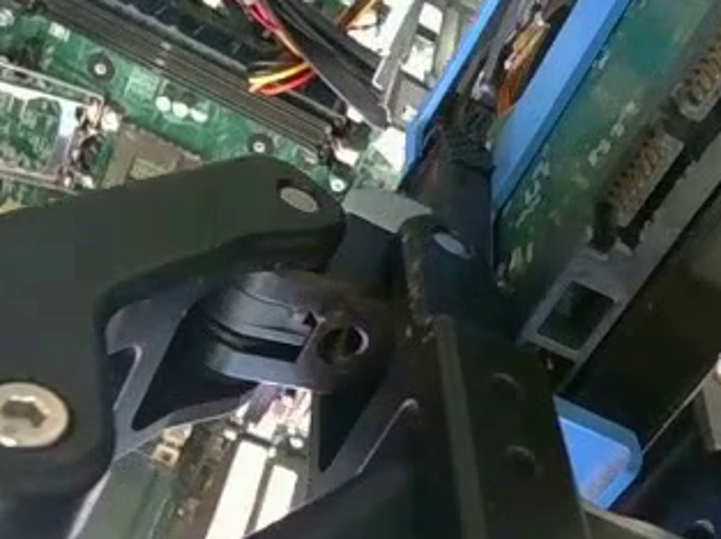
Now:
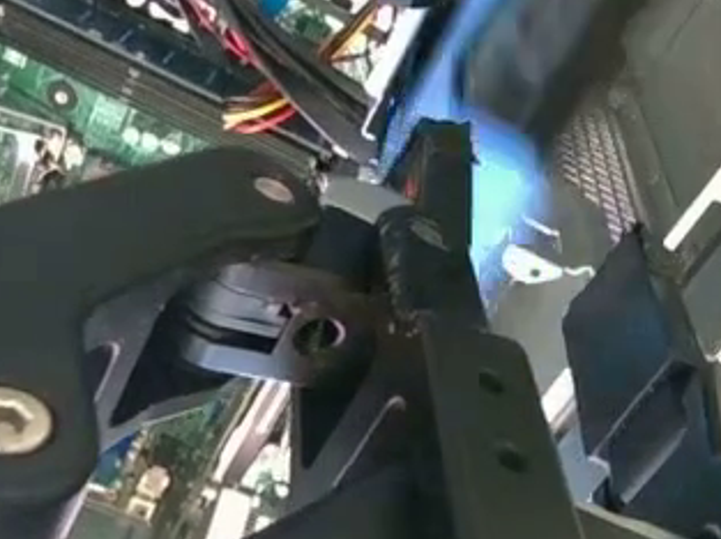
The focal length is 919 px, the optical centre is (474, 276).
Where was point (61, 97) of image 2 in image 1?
[100, 69]
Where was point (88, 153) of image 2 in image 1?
[123, 120]
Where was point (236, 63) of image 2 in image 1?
[260, 34]
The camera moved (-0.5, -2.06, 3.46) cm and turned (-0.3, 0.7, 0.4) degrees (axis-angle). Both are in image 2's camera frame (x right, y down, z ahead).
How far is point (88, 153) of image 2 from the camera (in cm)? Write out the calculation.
Same point in image 1: (123, 120)
Lens distortion: small
With the camera's turn undone = (123, 120) rotated by (0.3, -0.7, -0.4) degrees = (109, 117)
Parallax in y = 117 − 153 = -36 px
Pixels from centre = 117 − 276 = -159 px
Depth = (focal length × move down − pixels from centre × move ahead) ÷ parallax = (919 × (-2.06) − (-159) × 3.46) ÷ (-36) = (-1893.14 − (-550.14)) ÷ (-36) = -1343 ÷ (-36) = 37.3 cm
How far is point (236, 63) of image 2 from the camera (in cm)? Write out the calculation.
Same point in image 1: (260, 34)
Lens distortion: small
With the camera's turn undone = (260, 34) rotated by (0.3, -0.7, -0.4) degrees = (246, 30)
Parallax in y = 30 − 63 = -33 px
Pixels from centre = 30 − 276 = -246 px
Depth = (focal length × move down − pixels from centre × move ahead) ÷ parallax = (919 × (-2.06) − (-246) × 3.46) ÷ (-33) = (-1893.14 − (-851.16)) ÷ (-33) = -1041.98 ÷ (-33) = 31.6 cm
